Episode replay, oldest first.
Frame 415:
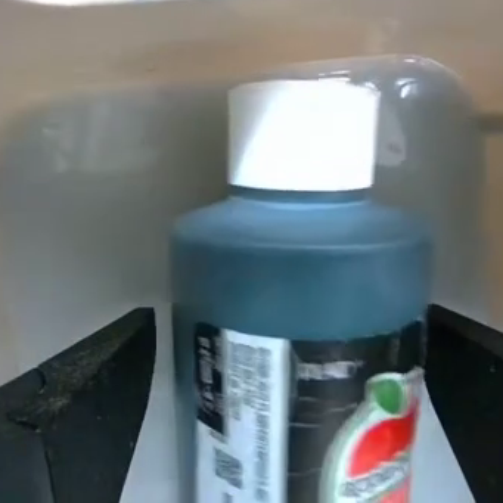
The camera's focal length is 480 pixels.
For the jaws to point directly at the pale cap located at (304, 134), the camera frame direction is up.
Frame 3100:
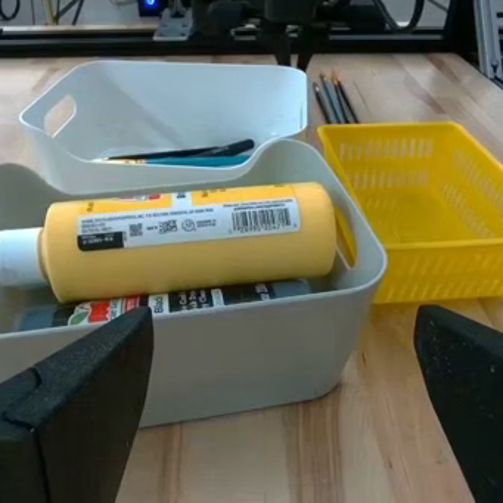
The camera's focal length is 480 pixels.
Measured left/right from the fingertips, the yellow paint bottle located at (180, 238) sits 3.9 centimeters to the left.
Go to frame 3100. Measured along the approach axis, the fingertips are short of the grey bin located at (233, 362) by 8.0 centimeters.
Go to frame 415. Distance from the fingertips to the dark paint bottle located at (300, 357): 3.3 centimeters.
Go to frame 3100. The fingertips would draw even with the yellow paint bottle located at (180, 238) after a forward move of 11.1 centimeters.
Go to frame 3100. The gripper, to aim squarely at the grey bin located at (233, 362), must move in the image down.
